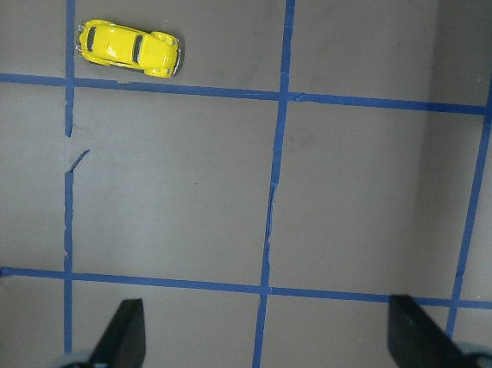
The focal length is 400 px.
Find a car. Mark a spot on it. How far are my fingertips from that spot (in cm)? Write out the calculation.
Where the fingertips would meet: pixel (264, 308), depth ≈ 16.0 cm
Car: pixel (106, 42), depth ≈ 41.9 cm
Ahead = object depth - fingertip depth = 41.9 - 16.0 = 25.9 cm
Right of the fingertips ≈ -14.8 cm
Down from the fingertips ≈ -18.2 cm
Straight-line distance = sqrt(ahead^2 + right^2 + down^2) = sqrt(25.9^2 + (-14.8)^2 + (-18.2)^2) = 34.9 cm
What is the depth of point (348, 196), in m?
0.48
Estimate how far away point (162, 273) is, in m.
0.50
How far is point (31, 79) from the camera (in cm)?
45.9
